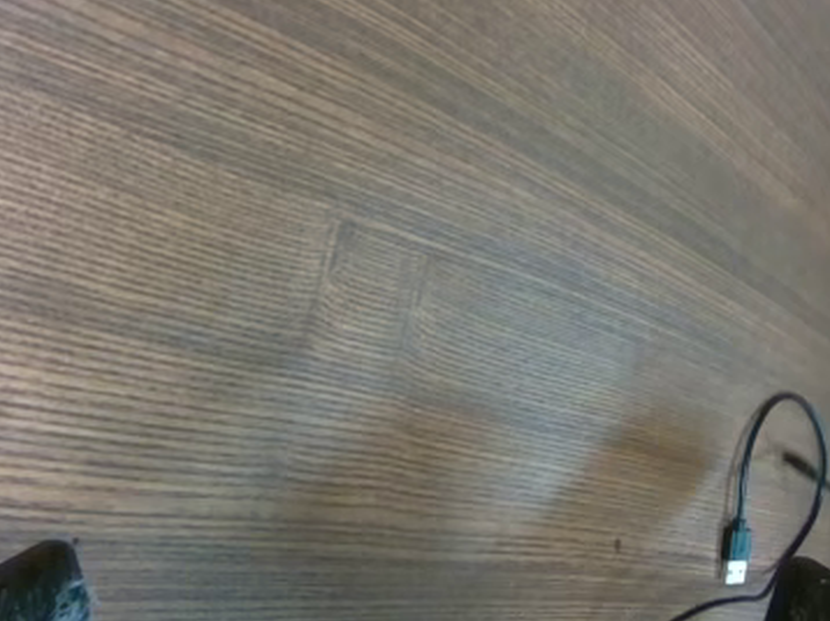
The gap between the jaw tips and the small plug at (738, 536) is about 36.0 centimeters.
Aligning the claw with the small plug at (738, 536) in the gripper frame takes 16.3 centimeters right and 21.0 centimeters down.
